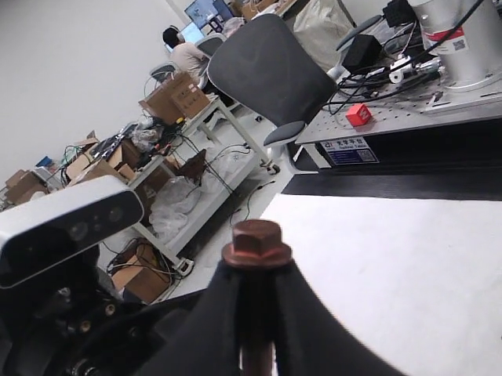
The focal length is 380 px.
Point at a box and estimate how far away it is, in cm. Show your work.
Position in the image: (142, 281)
Edges: (127, 261), (163, 292)
Apparent span = sqrt((163 - 127)^2 + (292 - 261)^2) = 48 px
Actual span: about 27.2 cm
Depth = focal length * actual span / apparent span = 380 * 27.2 / 48 = 215.3 cm
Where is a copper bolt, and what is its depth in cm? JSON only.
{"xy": [256, 247], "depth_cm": 10.2}
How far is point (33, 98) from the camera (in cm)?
359.5
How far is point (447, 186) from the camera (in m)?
0.576
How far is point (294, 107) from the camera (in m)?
1.335
